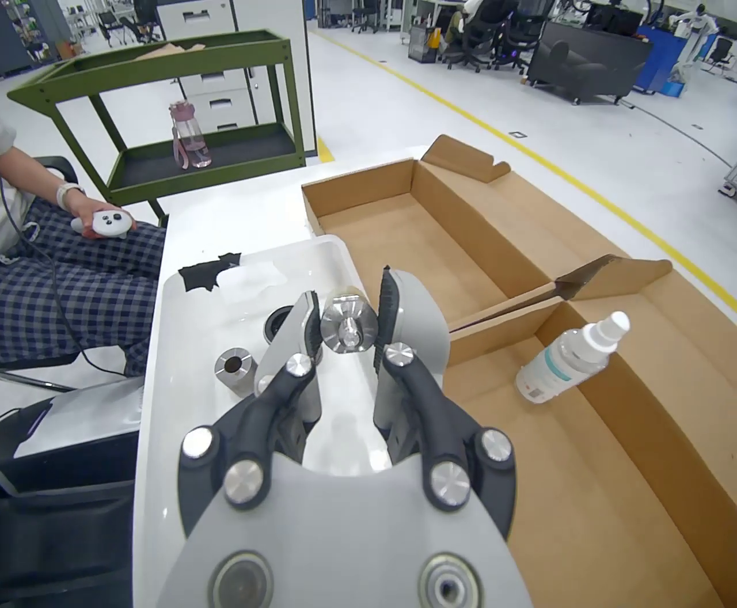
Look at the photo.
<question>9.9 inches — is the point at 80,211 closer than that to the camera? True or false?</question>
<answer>False.</answer>
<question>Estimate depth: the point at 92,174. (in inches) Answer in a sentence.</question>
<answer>The point at 92,174 sits 30.0 inches from the camera.</answer>
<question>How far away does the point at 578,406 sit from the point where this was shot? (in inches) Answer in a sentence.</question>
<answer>The depth of the point at 578,406 is 11.0 inches.</answer>
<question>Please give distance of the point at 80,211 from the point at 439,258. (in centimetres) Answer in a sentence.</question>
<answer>Going straight from the point at 80,211 to the point at 439,258 covers 70.7 centimetres.</answer>
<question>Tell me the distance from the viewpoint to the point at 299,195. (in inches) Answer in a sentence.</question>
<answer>The z-distance from the camera to the point at 299,195 is 21.2 inches.</answer>
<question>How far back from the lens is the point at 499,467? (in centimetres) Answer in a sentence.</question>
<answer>The point at 499,467 lies at roughly 6.4 centimetres from the camera.</answer>
